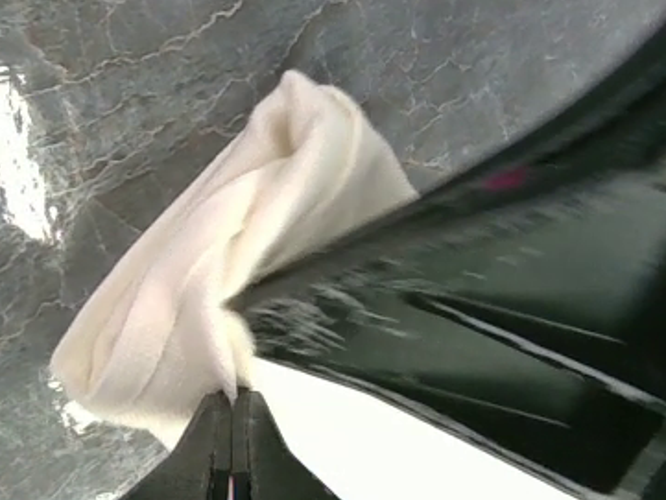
From the spot at [463, 390], how far is the spot at [17, 59] (centimeters)? A rough figure will do.
Answer:
10 cm or so.
In this picture, how far from the camera is the spot at [32, 34] (centimeters)? A rough figure will do.
Answer:
The spot at [32, 34] sits about 13 cm away.
Which is the more distant of the spot at [111, 478] and the spot at [504, 432]?
Answer:
I think the spot at [111, 478].
How far away from the viewer does the spot at [463, 390] sit (centimeters)? A rough figure will do.
Answer:
14 cm.
